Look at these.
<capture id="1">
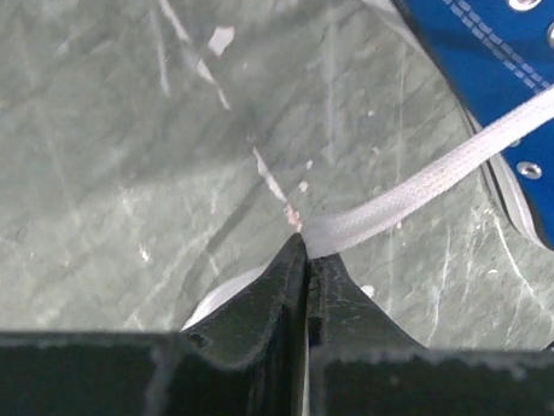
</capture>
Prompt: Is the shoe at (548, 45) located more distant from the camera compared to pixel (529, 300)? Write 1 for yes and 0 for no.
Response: 0

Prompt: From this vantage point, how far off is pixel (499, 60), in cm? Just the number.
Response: 13.6

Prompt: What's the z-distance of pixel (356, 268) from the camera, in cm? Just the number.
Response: 21.7

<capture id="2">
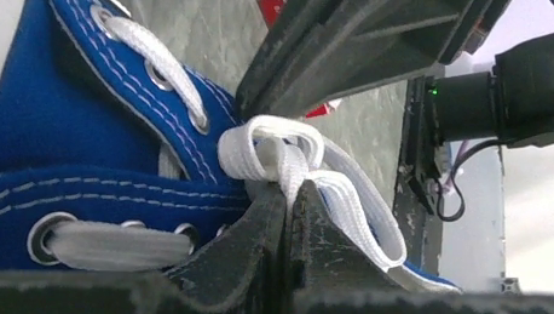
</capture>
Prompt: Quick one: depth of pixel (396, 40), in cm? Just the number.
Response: 17.1

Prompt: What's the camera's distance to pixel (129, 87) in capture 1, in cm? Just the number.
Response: 15.4

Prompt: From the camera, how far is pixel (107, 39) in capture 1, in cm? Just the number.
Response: 14.6

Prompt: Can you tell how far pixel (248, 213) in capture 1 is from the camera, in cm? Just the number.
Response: 18.7

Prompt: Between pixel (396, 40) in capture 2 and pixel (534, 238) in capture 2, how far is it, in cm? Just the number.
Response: 170.2

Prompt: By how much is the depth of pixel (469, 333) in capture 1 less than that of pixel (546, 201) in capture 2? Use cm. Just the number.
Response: 119.0

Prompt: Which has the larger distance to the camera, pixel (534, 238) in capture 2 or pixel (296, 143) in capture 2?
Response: pixel (534, 238) in capture 2

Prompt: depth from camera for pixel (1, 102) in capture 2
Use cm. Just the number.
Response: 9.3

